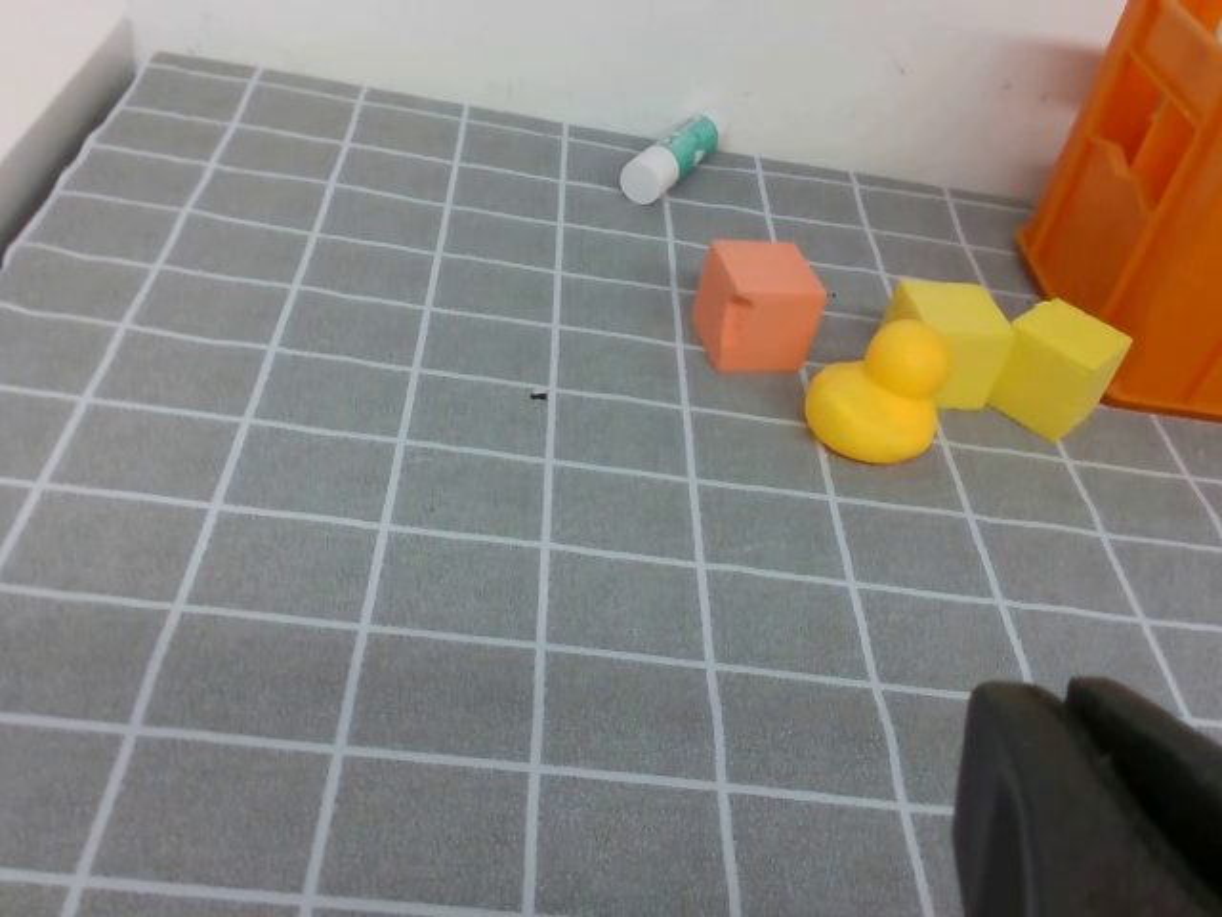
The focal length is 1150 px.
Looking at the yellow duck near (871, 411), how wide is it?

42 mm

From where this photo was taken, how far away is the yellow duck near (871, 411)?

419 mm

